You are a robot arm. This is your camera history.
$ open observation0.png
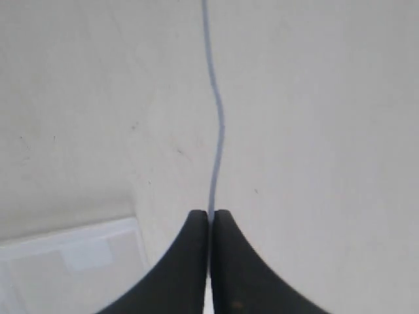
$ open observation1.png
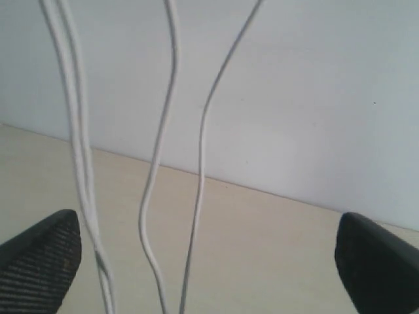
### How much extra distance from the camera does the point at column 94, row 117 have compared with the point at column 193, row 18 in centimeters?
16 centimeters.

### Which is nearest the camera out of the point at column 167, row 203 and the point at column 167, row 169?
The point at column 167, row 203.

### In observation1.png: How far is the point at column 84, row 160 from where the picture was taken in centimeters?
59 centimeters.

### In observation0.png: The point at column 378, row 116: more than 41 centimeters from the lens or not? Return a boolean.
False

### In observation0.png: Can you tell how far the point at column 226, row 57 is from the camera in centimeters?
18 centimeters.

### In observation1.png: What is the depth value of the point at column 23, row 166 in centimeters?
57 centimeters.

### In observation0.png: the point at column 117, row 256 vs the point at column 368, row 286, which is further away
The point at column 368, row 286.

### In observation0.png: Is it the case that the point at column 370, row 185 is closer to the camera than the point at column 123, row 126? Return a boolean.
False

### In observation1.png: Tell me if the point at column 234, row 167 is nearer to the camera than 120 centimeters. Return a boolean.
True

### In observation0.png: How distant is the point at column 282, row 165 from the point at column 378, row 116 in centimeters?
7 centimeters.

